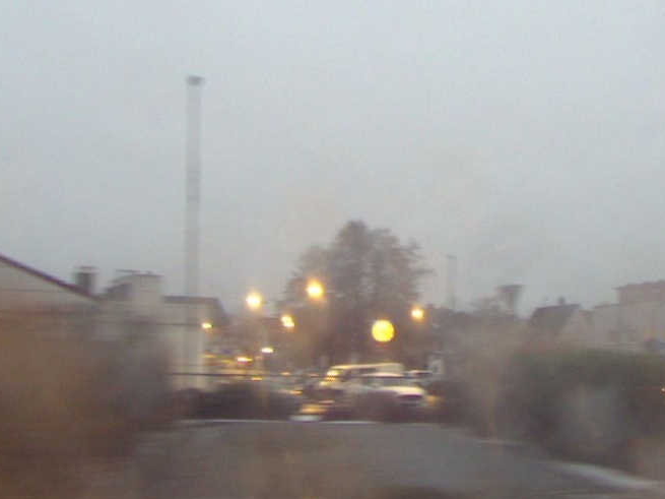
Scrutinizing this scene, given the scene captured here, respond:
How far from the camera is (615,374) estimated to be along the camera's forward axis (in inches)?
366

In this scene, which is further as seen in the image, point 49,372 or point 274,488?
point 274,488

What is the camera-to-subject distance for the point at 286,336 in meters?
60.5

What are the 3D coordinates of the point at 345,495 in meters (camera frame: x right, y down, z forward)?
(0.07, 1.19, 4.96)

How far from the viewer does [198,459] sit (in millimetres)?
5030

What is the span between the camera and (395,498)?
5.53 m

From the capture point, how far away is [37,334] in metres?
4.34

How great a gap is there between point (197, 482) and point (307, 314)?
55.6 metres

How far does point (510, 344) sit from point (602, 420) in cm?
301

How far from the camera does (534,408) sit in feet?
32.1

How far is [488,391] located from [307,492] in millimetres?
7836

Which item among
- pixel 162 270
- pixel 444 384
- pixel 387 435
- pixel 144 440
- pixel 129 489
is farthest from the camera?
pixel 162 270

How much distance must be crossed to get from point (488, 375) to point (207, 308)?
89.0 ft

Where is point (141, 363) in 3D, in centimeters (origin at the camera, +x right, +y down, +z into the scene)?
(-205, 118, 1069)

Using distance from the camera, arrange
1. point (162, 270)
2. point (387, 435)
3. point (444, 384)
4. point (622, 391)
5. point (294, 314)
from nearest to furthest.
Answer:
1. point (622, 391)
2. point (387, 435)
3. point (444, 384)
4. point (162, 270)
5. point (294, 314)

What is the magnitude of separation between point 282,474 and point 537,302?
760 cm

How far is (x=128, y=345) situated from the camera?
10.4 metres

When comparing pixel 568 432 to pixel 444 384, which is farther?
pixel 444 384

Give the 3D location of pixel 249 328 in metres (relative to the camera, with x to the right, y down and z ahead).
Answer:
(-5.72, 5.32, 68.69)

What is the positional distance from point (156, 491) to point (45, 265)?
87.9 feet

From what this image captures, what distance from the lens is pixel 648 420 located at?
31.1 feet

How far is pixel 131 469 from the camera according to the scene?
496cm

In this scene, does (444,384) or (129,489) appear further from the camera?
(444,384)
